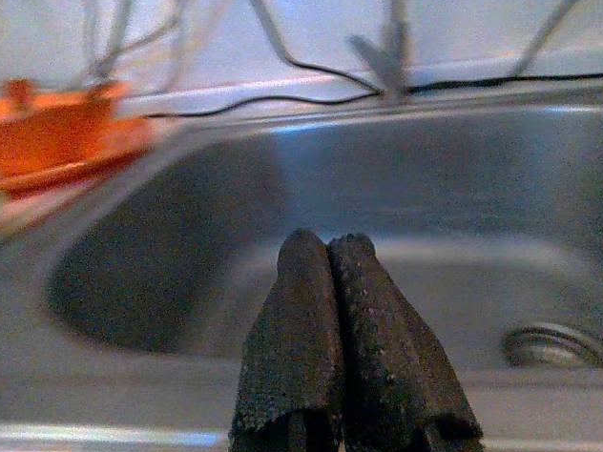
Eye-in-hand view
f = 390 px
### Which one is closer up, point [435, 100] or point [13, 354]? Tell me briefly.
That would be point [13, 354].

### depth of point [135, 118]
Tell me briefly.
It's 40.3 centimetres away.

### Tell me the distance from the viewpoint to point [509, 406]. Tell me briefly.
About 9.5 centimetres.

